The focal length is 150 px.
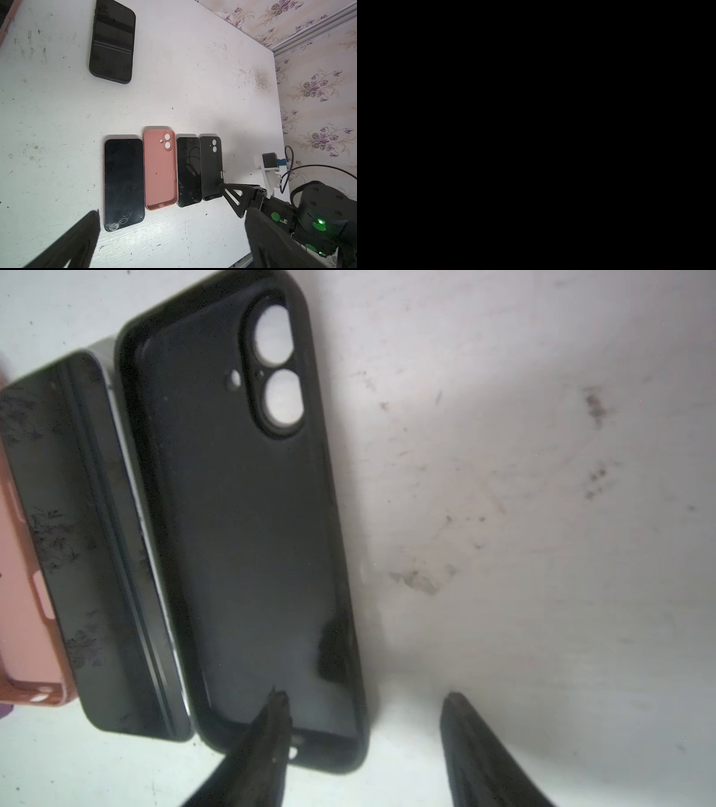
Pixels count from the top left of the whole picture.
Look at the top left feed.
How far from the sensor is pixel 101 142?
0.263m

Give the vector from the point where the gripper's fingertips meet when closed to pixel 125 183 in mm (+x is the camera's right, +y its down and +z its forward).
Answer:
(-93, 34, 177)

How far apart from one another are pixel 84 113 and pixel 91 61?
0.086m

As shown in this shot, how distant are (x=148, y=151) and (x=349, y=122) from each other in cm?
75.8

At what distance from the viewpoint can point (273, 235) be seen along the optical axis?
0.073m

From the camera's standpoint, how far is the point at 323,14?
0.584m

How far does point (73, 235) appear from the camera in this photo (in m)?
0.071

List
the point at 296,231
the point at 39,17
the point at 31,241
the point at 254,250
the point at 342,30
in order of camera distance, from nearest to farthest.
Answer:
the point at 254,250
the point at 31,241
the point at 39,17
the point at 296,231
the point at 342,30

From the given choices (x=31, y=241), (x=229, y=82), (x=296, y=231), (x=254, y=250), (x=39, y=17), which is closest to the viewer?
(x=254, y=250)

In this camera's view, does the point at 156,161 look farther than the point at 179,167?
No

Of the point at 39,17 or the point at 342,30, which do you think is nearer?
the point at 39,17

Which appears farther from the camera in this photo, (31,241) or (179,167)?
(179,167)

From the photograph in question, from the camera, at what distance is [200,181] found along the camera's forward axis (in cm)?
37.3

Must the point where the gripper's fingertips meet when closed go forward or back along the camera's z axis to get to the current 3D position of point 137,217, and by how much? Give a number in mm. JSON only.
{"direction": "forward", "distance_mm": 184}

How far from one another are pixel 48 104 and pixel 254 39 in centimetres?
78.8

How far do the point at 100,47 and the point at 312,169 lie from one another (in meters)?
0.872

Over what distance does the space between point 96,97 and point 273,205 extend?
15.52 inches

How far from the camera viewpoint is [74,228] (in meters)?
0.075

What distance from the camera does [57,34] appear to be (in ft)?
0.785

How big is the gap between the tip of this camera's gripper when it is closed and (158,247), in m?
0.266

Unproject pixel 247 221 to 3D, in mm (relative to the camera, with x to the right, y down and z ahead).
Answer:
(44, 52, 97)

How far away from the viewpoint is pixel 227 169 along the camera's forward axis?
44.5 centimetres

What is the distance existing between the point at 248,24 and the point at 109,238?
776mm

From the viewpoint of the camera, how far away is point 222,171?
421 millimetres

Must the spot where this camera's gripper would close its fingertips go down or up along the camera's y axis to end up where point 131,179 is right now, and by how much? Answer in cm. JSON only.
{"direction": "down", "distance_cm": 3.0}

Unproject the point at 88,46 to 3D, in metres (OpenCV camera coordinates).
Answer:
(-0.163, -0.148, 0.264)

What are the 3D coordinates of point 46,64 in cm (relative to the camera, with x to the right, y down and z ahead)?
(-20.6, -10.3, 22.8)
